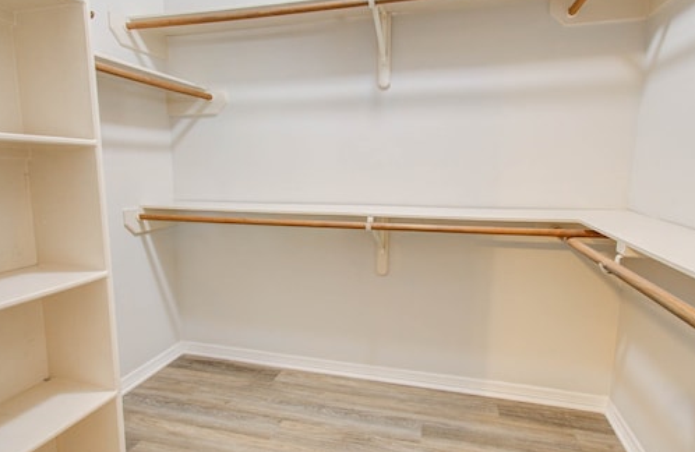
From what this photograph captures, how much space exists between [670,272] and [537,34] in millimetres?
1132

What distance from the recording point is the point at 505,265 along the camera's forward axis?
191 cm

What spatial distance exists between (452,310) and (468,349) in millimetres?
221

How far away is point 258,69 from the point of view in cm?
209

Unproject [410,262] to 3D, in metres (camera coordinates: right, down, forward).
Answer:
(0.34, 0.20, 2.04)

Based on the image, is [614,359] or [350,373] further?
[350,373]

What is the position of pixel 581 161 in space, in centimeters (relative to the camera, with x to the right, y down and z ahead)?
(107, -30, 175)

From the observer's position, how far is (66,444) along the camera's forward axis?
136cm

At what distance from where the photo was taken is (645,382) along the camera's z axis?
4.99 feet

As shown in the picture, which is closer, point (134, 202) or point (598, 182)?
point (598, 182)

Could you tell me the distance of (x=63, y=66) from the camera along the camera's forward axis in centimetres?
114

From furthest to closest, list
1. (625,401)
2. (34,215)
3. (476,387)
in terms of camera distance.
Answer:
(476,387) > (625,401) > (34,215)

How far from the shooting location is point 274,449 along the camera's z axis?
1.62 m

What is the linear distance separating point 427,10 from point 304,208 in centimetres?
110

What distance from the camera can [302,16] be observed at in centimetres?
190

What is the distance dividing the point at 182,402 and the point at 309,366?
2.27 ft

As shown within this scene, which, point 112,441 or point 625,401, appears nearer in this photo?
point 112,441

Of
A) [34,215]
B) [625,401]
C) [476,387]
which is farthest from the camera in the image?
[476,387]

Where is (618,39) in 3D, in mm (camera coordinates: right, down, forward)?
(1170, -801, 1643)

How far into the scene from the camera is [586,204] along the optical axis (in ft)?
5.80

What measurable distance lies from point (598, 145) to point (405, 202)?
903 millimetres

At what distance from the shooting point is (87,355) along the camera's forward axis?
50.4 inches

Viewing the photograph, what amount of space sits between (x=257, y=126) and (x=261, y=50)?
399mm
